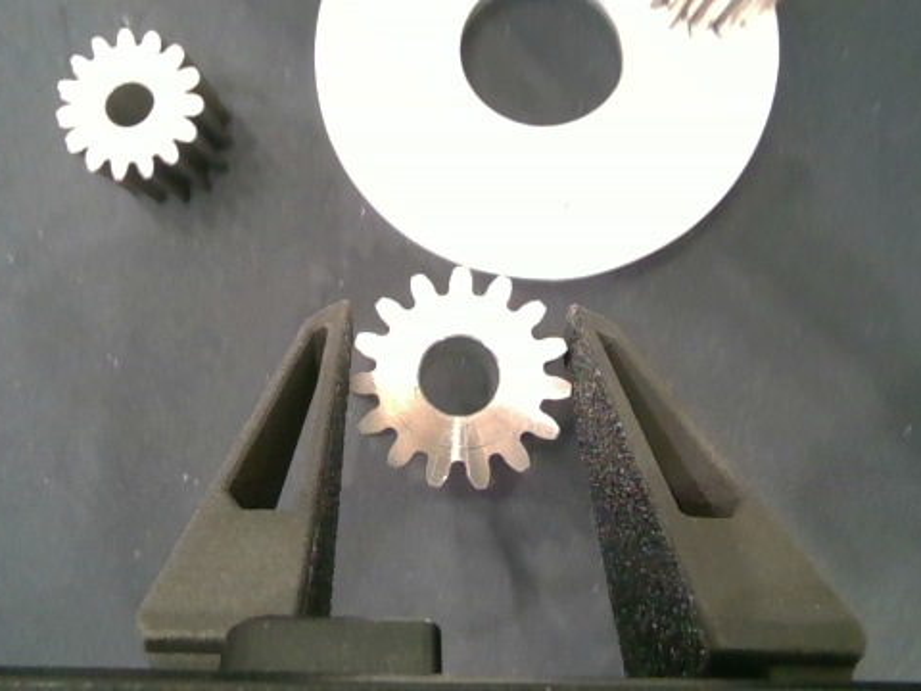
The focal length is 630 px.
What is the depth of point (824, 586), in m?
0.068
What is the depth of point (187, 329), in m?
0.193
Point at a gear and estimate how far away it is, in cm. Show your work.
Location: (457, 315)
Endpoints: (457, 462), (466, 268)
Apparent span = sqrt((466 - 457)**2 + (462 - 268)**2) = 194 px
Physical span ~ 3.7 cm
Distance = focal length * physical span / apparent span = 630 * 3.7 / 194 = 12.0 cm
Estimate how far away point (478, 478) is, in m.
0.115
